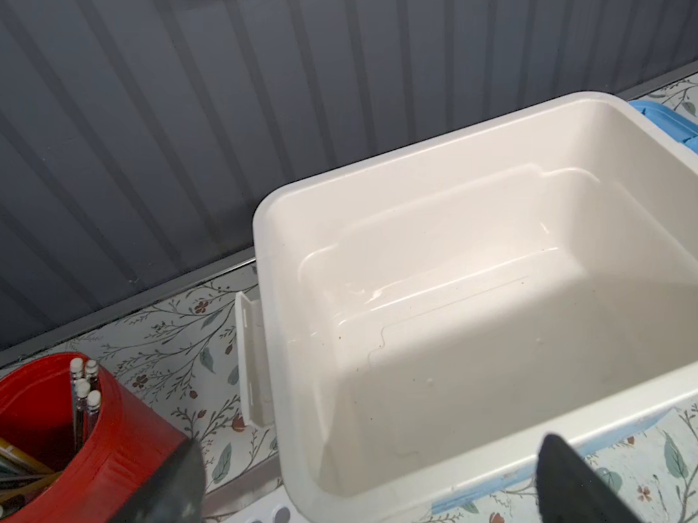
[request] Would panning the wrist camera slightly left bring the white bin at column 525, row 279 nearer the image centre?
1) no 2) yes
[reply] 1) no
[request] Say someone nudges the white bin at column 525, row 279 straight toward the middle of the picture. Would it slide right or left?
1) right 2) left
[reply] 2) left
